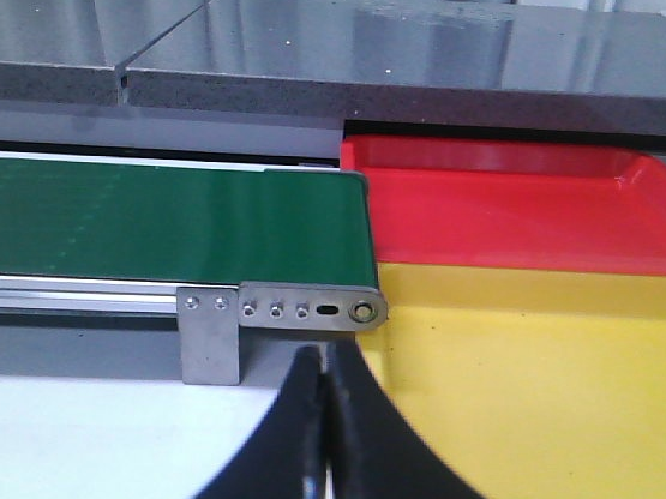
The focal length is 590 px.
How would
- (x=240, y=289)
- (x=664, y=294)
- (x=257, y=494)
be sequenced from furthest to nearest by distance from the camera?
(x=664, y=294), (x=240, y=289), (x=257, y=494)

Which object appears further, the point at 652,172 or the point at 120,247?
the point at 652,172

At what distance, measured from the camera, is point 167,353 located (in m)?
0.371

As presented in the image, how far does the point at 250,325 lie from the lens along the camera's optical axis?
1.069ft

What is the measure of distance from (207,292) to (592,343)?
10.04 inches

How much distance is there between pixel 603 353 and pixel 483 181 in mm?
262

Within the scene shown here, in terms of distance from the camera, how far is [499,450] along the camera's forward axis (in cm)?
32.0

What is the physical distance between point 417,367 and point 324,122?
315mm

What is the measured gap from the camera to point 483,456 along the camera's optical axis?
0.316m

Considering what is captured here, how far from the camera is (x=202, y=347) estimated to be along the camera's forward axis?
33.5cm

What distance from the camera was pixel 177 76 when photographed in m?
0.574

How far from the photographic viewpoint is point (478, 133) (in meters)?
0.625

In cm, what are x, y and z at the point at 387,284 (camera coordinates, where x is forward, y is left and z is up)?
(41.9, -3.8, -2.5)

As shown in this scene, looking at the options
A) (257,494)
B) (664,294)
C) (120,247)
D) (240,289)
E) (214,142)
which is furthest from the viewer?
(214,142)

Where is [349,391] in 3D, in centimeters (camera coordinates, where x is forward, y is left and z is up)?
(9.5, -0.3, -2.3)

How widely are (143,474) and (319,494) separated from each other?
256 millimetres

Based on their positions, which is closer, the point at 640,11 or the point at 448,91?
the point at 448,91

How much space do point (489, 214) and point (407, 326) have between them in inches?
7.69

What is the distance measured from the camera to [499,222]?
21.21 inches

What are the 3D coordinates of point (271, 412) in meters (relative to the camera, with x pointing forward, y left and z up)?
(0.090, 0.009, -0.024)

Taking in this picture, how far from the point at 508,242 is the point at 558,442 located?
0.213m

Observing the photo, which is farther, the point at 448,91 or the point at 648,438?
the point at 448,91

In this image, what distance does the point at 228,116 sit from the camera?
59.9cm
